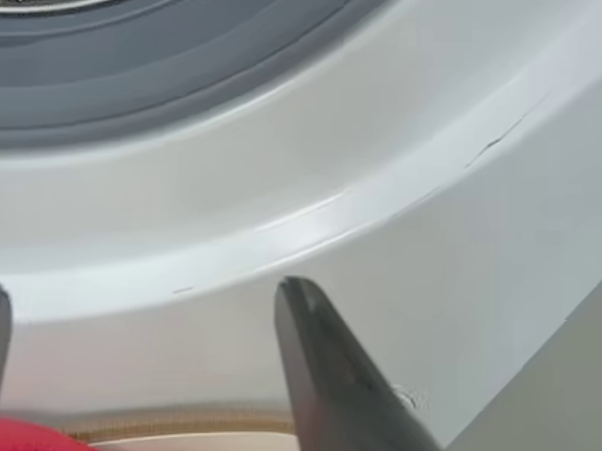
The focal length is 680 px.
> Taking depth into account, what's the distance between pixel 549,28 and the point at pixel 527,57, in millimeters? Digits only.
14
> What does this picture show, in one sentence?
It is a close-up of a pale, curved, glossy surface around a dark grey rounded part, with a dark gripper finger at the bottom and a bit of red in the lower left corner.
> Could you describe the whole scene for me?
A smooth, pale silvery surface with a broad curved rim fills most of the view, with a dark grey rounded part at the upper left and a few dark scuffs along the rim. A dark, blurry gripper finger reaches in from the bottom. Something red shows in the lower left corner next to a brownish strip, and a plain greyish area lies at the lower right.
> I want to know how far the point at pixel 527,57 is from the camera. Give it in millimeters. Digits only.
286
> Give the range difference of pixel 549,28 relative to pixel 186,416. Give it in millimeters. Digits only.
-96
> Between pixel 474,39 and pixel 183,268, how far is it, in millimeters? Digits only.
155
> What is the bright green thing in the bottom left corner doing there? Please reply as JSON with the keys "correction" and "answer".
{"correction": "The thing in the bottom left corner is red, not green.", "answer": "It is only partly in view at the edge of the picture, so what it is doing there isn't clear."}
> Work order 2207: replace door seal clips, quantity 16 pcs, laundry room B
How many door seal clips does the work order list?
16 pcs
